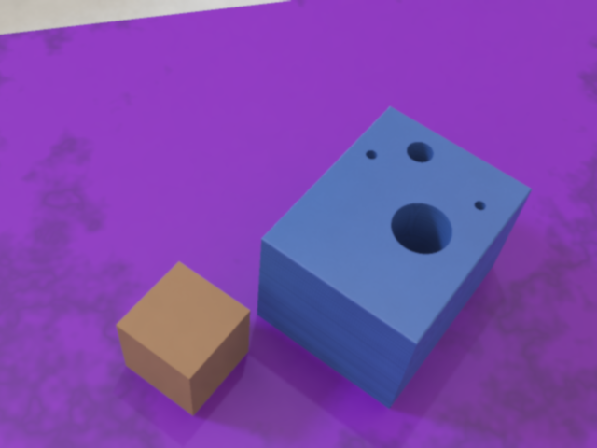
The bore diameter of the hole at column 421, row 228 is 0.9 inches.
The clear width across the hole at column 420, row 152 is 0.4 inches.
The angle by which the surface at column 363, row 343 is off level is 90°.
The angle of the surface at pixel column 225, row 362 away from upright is 0°.
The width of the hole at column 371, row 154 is 0.2 inches.
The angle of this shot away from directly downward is 35°.
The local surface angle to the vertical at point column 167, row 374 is 0°.
